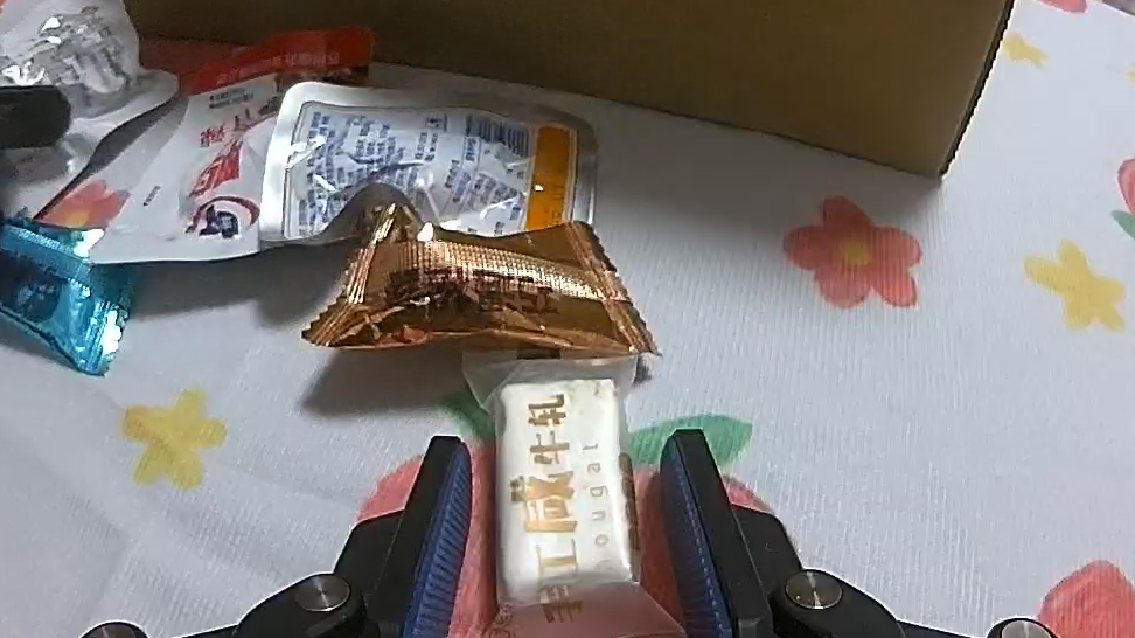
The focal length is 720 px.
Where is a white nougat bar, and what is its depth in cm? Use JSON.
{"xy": [566, 496], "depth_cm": 10.7}
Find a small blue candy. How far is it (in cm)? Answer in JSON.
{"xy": [47, 297], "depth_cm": 14.4}
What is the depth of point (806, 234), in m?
0.166
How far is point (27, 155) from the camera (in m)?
0.182
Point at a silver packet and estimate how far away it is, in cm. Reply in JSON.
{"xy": [409, 168], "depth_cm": 15.7}
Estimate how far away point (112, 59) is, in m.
0.193
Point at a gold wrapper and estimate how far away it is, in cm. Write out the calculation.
Position in the image: (485, 297)
Opposite edges: (344, 279), (626, 293)
Size in the image = sqrt((626 - 344)^2 + (293 - 279)^2) = 282 px
Physical size ≈ 5.4 cm
Depth = focal length * physical size / size in the image = 720 * 5.4 / 282 = 13.8 cm
